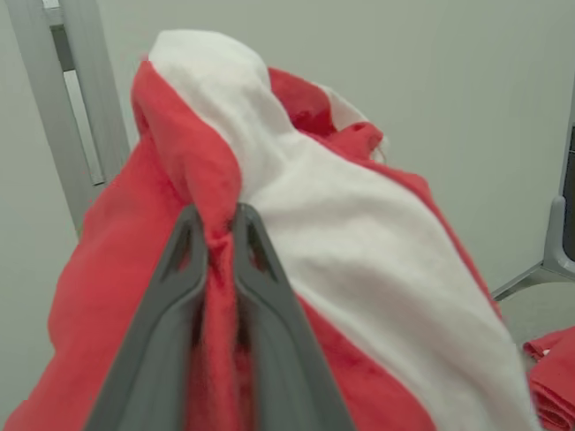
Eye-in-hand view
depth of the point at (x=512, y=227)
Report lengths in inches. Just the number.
40.8
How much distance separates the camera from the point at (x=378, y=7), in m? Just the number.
0.619
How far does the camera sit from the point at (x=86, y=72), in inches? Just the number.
16.2
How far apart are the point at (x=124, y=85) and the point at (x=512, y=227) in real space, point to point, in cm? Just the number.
90.0
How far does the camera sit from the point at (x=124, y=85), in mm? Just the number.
440
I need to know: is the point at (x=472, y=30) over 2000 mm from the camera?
nope
